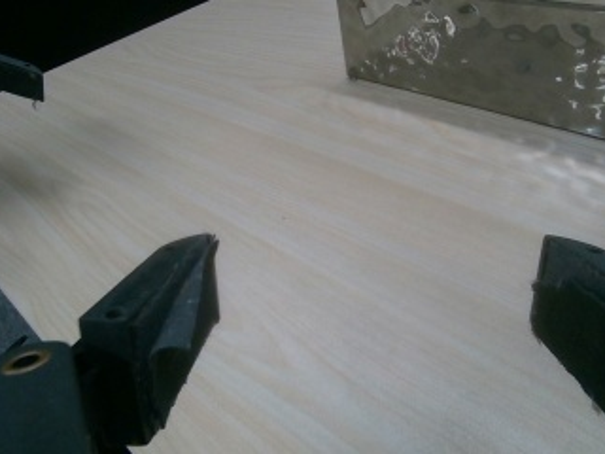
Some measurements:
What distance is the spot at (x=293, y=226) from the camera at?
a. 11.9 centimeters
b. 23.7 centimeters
b. 23.7 centimeters
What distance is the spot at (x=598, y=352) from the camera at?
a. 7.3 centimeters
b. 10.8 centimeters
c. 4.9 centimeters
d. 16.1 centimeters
a. 7.3 centimeters
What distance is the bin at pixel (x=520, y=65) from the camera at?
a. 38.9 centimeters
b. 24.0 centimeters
b. 24.0 centimeters
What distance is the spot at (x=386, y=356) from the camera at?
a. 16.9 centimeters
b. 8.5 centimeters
a. 16.9 centimeters
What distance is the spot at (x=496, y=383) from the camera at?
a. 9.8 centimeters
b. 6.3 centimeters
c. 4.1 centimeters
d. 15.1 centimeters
d. 15.1 centimeters
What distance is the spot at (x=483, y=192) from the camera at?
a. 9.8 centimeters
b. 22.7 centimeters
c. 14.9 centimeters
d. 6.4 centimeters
b. 22.7 centimeters
